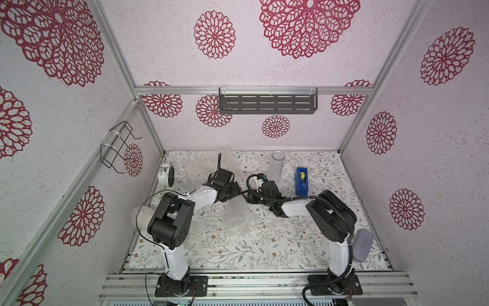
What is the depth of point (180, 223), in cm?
49.8
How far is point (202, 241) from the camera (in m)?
0.87
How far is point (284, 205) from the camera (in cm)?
72.5
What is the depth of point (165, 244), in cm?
52.9
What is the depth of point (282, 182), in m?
1.09
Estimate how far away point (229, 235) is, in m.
0.89
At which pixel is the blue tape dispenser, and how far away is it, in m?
(302, 184), 1.011 m
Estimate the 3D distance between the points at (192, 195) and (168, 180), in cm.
45.9
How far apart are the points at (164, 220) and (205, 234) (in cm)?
41.5
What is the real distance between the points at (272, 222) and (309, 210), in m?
0.39
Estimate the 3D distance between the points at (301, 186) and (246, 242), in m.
0.40
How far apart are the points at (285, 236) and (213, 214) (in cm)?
36.7
